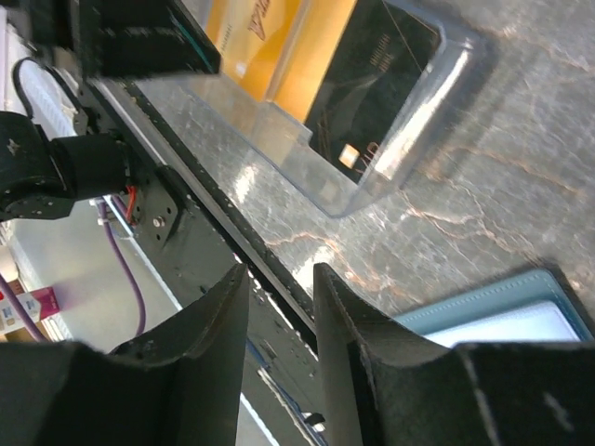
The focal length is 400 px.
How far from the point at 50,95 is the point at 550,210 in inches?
21.52

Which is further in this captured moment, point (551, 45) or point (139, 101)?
point (139, 101)

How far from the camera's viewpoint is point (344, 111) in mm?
220

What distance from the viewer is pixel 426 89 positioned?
192mm

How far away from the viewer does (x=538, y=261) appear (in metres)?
0.20

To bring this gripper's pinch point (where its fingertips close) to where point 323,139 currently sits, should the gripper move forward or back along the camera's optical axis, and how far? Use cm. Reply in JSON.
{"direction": "forward", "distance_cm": 8.4}

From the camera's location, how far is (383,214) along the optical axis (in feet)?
0.82

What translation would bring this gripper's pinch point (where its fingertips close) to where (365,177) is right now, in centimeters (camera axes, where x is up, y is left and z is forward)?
(4.3, -4.4, 7.4)

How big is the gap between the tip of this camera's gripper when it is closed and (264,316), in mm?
204

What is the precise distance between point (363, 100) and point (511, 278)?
0.12 metres

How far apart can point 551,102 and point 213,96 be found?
0.751ft

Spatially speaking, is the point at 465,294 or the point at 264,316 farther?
the point at 264,316

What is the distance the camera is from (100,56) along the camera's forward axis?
0.608ft

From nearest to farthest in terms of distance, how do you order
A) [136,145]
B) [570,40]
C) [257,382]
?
[570,40]
[257,382]
[136,145]

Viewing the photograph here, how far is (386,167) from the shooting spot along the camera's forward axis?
0.718 feet

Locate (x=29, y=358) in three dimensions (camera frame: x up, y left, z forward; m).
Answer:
(-0.011, 0.022, 0.033)

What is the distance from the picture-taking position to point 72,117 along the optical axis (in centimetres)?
46.4

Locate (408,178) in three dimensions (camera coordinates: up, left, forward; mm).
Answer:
(25, -63, 232)

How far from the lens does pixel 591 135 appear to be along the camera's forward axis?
0.578 feet

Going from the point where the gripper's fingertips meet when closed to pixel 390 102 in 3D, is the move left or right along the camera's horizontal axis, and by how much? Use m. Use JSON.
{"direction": "right", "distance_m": 0.052}

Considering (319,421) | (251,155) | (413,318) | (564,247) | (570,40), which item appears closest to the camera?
(570,40)

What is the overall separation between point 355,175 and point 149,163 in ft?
0.78

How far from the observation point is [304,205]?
0.937 ft

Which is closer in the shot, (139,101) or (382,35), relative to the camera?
(382,35)

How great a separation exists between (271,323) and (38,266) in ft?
1.85

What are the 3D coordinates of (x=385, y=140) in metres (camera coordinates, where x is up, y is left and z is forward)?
(0.043, -0.045, 0.210)

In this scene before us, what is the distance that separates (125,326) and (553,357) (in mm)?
563
